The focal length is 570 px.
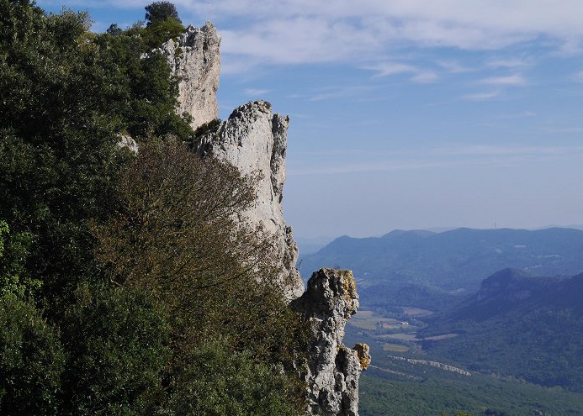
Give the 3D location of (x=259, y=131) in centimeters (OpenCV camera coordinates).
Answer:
(-232, -554, 4087)

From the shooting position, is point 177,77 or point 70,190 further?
point 177,77

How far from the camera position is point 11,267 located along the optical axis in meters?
21.4

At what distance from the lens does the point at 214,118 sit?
5984 cm

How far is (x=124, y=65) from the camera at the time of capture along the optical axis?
43.5 metres

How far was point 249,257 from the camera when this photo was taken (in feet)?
90.5

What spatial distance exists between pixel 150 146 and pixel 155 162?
1.92m

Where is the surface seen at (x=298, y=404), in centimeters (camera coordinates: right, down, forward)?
(26, 759, 2180)

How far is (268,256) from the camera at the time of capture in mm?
28424

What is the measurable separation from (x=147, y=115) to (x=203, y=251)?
20445 millimetres

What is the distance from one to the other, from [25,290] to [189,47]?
36027 mm

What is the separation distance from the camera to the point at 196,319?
22.6 meters

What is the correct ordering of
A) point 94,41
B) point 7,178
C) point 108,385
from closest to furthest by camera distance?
point 108,385 < point 7,178 < point 94,41

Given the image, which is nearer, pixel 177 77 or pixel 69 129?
pixel 69 129

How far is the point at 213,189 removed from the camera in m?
28.2

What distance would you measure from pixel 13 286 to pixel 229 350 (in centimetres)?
830

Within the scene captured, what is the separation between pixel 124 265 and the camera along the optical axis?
22.3m

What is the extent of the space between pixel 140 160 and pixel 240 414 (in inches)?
549

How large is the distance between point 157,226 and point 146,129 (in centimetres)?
1864

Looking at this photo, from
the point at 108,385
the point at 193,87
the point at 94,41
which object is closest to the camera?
the point at 108,385

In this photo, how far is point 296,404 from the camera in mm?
21537

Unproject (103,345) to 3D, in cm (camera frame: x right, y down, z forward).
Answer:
(-592, 433, 1776)

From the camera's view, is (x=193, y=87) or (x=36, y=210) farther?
(x=193, y=87)
